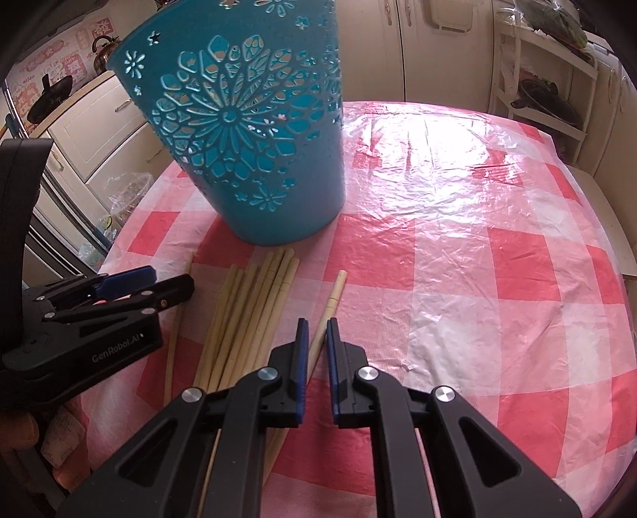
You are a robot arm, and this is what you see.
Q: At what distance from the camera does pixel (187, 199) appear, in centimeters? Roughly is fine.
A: 23 centimeters, roughly.
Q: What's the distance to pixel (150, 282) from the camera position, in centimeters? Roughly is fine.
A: The camera is 16 centimeters from pixel (150, 282).
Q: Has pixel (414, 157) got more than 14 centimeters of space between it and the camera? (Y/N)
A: Y
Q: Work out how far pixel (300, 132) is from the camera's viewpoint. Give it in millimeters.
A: 105 millimeters, roughly.
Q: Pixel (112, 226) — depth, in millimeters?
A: I'd say 642 millimeters.
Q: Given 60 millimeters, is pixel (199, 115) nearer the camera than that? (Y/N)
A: N
